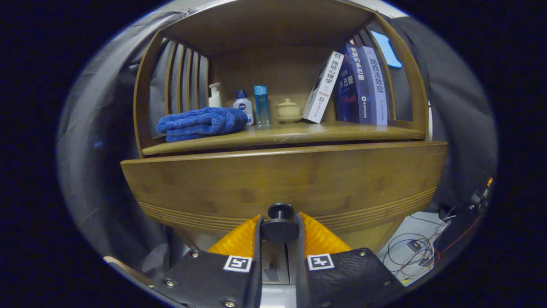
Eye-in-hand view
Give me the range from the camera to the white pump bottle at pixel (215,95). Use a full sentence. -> The white pump bottle at pixel (215,95) lies at roughly 45 centimeters from the camera.
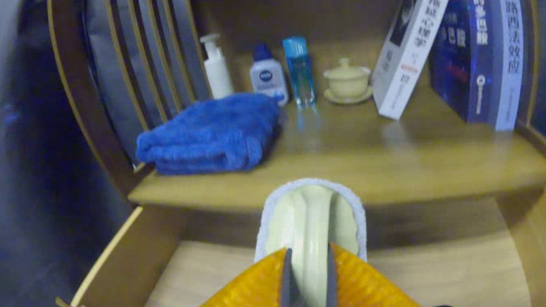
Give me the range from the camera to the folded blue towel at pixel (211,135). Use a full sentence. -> The folded blue towel at pixel (211,135) lies at roughly 31 centimeters from the camera.
